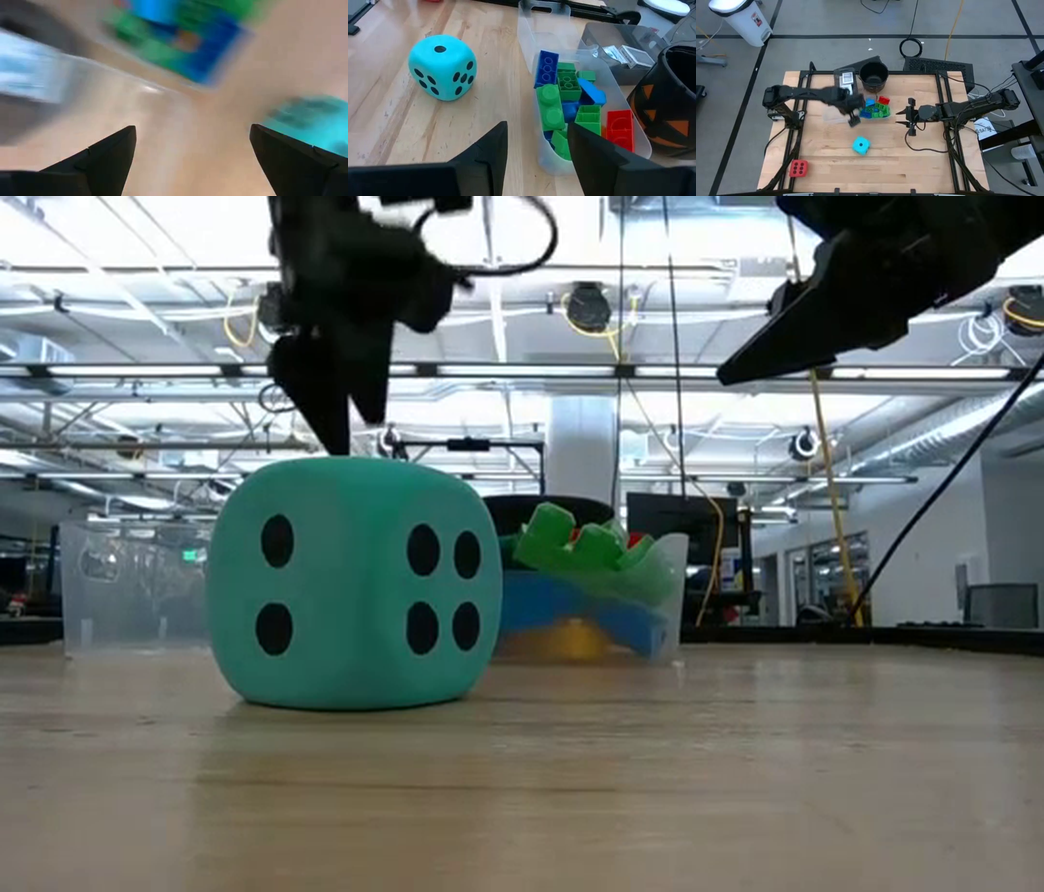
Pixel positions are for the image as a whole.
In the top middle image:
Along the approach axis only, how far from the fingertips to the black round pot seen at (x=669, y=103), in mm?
Approximately 133 mm.
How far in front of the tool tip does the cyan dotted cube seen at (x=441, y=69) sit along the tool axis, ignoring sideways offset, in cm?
Approximately 15.6 cm.
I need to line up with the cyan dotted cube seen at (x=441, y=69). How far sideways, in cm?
Left 12.7 cm.
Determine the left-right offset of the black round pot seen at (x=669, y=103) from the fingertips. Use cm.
Right 19.6 cm.
